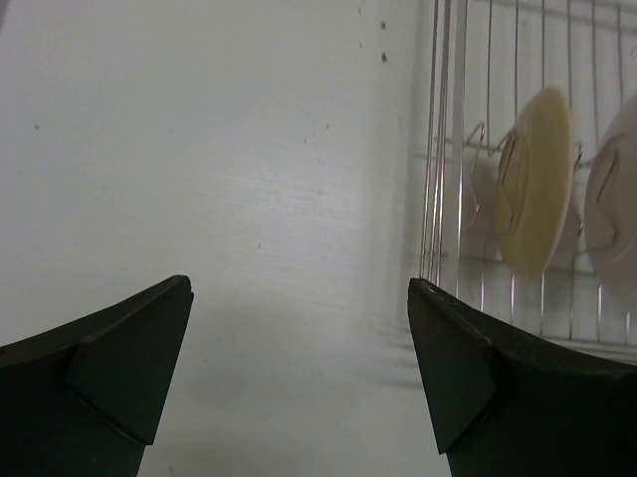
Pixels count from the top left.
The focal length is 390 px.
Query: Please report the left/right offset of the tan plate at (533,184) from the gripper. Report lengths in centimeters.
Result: 16.0 cm right.
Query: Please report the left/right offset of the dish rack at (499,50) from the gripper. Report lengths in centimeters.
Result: 20.5 cm right.
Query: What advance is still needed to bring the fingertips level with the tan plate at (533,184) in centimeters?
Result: 12.2 cm.
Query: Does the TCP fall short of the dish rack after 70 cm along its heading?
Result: No.
